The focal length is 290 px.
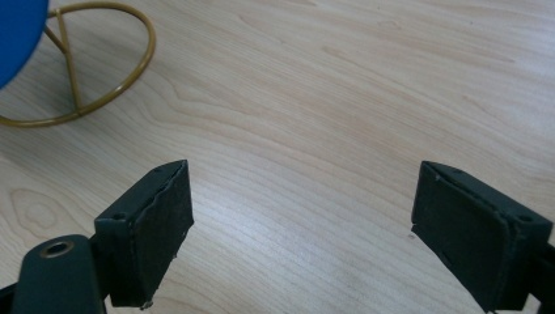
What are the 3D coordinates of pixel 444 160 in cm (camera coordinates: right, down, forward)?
(10.9, 0.2, 18.4)

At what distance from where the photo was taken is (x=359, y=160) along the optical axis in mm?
187

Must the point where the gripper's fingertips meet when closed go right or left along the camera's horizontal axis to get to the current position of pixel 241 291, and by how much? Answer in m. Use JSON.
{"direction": "left", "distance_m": 0.028}

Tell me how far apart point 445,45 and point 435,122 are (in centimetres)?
8.7

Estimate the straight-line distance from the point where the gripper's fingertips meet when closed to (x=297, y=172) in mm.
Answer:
73

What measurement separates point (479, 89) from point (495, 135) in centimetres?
4.2

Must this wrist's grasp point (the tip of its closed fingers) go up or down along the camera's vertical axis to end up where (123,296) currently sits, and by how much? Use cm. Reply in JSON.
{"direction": "down", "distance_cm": 2.6}

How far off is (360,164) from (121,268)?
0.15 meters

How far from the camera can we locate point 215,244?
6.45 inches

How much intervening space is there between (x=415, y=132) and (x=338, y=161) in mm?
59

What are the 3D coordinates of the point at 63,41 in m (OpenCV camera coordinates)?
(-0.203, -0.110, 0.268)

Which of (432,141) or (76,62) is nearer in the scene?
(432,141)

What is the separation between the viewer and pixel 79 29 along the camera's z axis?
10.92 inches

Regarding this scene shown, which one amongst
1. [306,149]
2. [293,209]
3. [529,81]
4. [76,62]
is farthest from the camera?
[76,62]

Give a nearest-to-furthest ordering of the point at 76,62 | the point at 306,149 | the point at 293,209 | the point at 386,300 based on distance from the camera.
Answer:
the point at 386,300, the point at 293,209, the point at 306,149, the point at 76,62

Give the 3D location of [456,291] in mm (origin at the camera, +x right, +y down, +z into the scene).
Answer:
(92, 69, 145)

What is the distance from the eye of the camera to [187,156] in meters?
0.20

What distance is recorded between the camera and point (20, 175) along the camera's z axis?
19.5cm

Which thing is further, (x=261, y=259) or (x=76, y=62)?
(x=76, y=62)

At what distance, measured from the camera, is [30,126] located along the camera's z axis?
0.708 feet

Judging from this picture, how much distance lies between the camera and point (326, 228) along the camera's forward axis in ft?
0.54

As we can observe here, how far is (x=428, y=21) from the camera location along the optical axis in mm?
256

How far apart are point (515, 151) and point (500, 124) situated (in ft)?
0.07

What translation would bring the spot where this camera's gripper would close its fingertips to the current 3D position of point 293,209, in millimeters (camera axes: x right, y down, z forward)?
(1, 26, 59)

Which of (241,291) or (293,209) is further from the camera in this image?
(293,209)

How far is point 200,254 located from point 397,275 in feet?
0.35

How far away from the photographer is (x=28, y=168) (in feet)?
0.65
